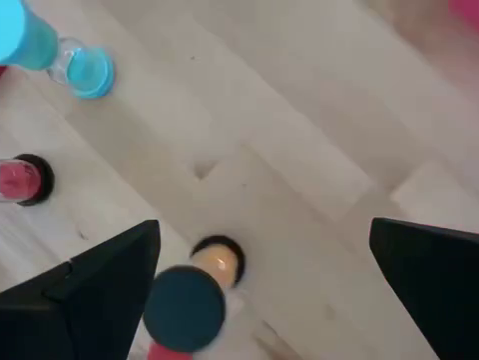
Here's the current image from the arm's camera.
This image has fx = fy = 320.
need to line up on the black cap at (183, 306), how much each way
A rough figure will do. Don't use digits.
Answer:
Left by four centimetres, down by seven centimetres.
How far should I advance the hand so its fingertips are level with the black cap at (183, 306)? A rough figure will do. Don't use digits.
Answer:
Four centimetres.
